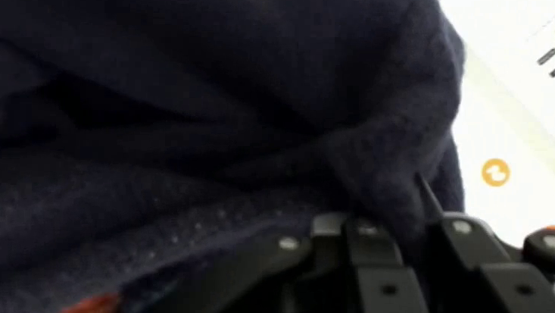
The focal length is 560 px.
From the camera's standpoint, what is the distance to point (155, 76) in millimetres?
145

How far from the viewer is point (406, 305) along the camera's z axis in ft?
0.308

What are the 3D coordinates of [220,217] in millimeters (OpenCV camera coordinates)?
(-14, 15, 138)

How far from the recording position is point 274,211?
0.141m

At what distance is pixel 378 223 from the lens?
0.433 ft

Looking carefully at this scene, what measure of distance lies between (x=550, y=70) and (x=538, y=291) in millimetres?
577

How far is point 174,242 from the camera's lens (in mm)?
134

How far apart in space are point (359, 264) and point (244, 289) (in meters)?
0.022

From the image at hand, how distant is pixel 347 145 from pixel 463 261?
0.037 metres

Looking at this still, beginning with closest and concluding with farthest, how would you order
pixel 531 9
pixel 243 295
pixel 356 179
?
pixel 243 295
pixel 356 179
pixel 531 9

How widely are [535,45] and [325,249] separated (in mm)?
569

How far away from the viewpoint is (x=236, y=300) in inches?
4.02

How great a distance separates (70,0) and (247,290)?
0.282 feet

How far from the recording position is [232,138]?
0.151 m

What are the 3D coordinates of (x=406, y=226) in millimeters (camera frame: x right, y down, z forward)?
(30, 16, 129)

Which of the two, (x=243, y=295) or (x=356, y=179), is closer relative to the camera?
(x=243, y=295)

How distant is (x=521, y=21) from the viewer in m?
0.607

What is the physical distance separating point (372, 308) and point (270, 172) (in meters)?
0.062

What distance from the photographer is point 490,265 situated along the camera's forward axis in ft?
0.349

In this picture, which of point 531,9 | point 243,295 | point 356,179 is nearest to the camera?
point 243,295

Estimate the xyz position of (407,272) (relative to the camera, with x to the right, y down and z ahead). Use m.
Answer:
(0.024, 0.022, 0.104)

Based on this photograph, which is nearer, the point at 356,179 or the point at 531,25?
the point at 356,179

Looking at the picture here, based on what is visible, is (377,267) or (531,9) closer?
(377,267)
